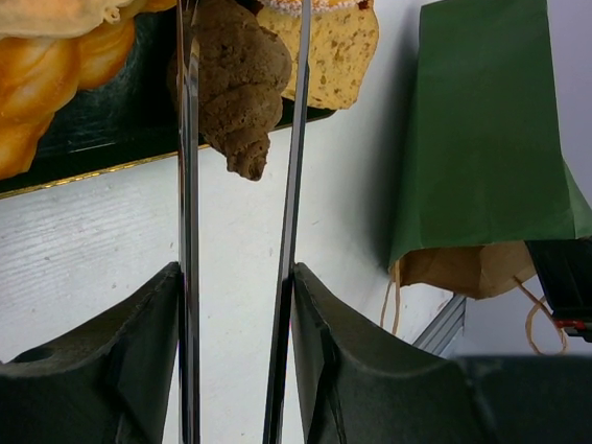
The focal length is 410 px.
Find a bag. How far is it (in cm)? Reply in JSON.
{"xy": [489, 185], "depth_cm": 32.0}
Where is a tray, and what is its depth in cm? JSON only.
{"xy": [117, 125], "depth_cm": 22.5}
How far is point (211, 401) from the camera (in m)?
0.32
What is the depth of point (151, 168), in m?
0.25
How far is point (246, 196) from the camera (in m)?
0.31
